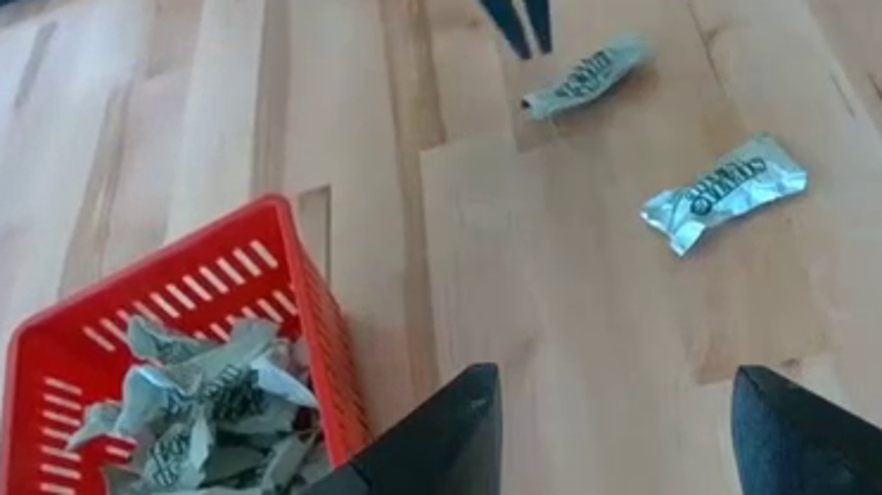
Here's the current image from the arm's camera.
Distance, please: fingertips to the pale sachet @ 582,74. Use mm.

My estimate: 236 mm.

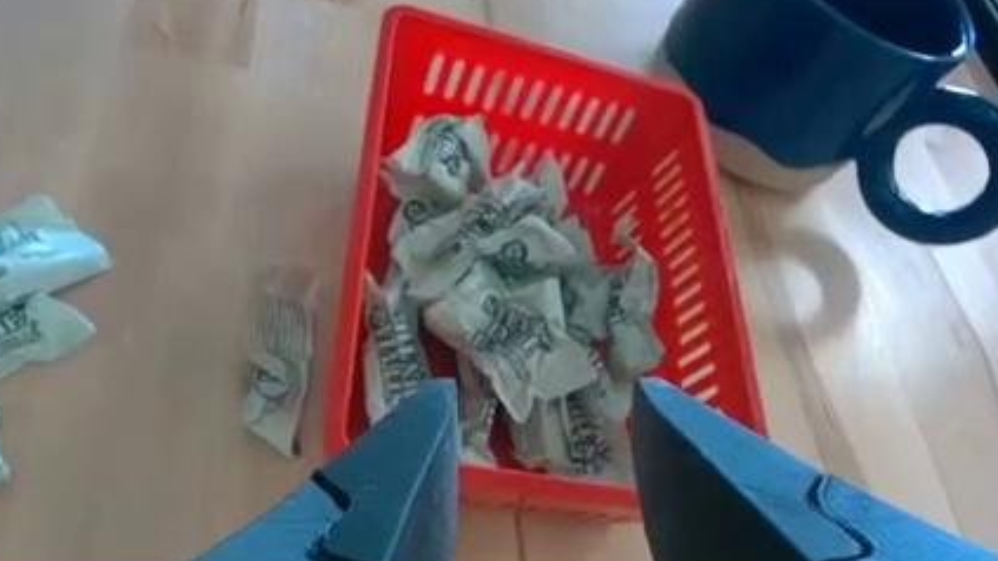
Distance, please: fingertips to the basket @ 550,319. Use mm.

My estimate: 120 mm.

